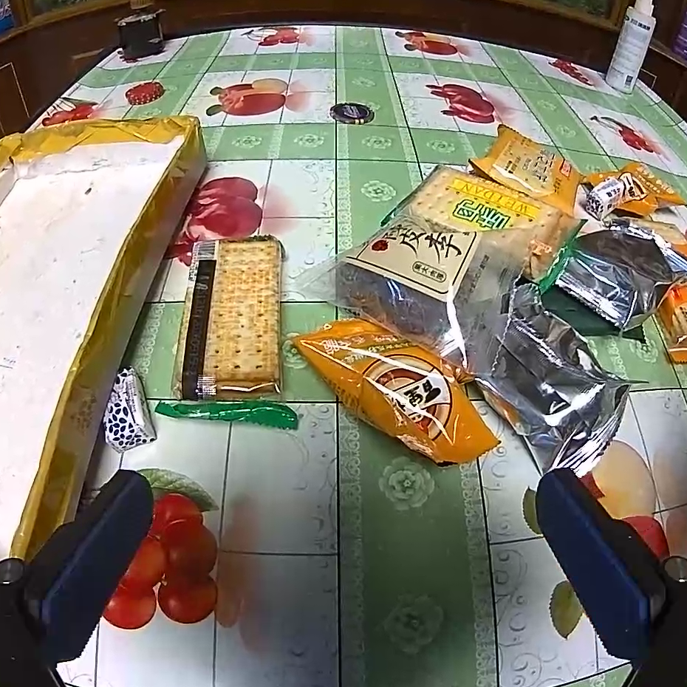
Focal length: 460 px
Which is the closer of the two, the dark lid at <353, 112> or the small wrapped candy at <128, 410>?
small wrapped candy
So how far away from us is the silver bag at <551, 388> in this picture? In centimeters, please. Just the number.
17.8
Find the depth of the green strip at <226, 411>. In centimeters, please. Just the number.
18.2
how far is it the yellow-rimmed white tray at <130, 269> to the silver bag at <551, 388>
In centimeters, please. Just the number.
19.9
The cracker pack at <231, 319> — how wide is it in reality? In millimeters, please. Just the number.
45
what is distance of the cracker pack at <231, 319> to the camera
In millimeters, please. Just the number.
202
